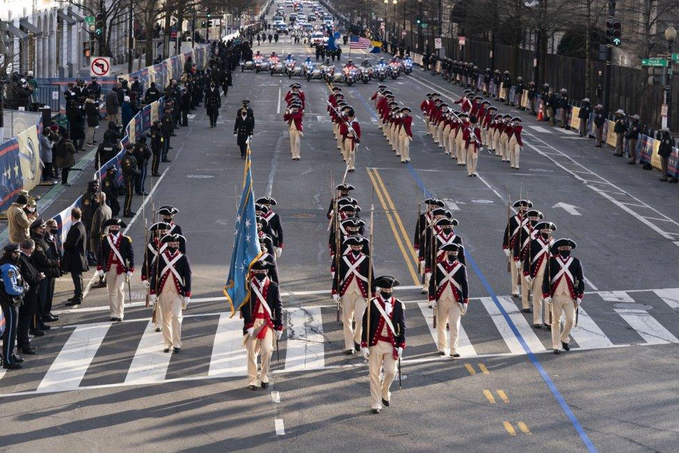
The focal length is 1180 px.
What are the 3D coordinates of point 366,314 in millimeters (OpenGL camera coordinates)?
(344, -1134, -15188)

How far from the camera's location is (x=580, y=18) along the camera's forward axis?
62375mm

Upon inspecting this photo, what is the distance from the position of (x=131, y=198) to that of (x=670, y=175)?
56.5 ft

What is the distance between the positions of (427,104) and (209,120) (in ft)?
32.6

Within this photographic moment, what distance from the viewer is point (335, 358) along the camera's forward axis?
57.5 ft

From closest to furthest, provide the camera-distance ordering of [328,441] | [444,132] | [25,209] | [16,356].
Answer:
[328,441]
[16,356]
[25,209]
[444,132]

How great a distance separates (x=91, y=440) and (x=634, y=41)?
1644 inches

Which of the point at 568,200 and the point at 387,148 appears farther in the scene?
the point at 387,148

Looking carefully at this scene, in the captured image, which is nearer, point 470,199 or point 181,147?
point 470,199

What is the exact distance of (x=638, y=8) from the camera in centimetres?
5588

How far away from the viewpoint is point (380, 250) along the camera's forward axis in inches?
987

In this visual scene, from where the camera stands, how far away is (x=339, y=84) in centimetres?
7219

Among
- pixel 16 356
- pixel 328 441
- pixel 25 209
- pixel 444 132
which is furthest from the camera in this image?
pixel 444 132

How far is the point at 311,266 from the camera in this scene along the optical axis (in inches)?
931

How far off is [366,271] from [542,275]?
3165 millimetres

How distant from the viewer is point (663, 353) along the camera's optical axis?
58.9 ft

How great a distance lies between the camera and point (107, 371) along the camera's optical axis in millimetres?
16828

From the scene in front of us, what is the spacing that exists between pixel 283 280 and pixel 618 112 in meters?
21.8

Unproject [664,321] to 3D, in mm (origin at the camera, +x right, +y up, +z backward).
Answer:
(5438, -1597, -19828)

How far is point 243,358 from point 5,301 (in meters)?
3.51

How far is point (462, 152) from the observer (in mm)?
37156

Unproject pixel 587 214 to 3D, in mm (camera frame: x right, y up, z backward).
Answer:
(6268, 299, -29906)

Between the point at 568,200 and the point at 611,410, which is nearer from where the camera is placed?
the point at 611,410
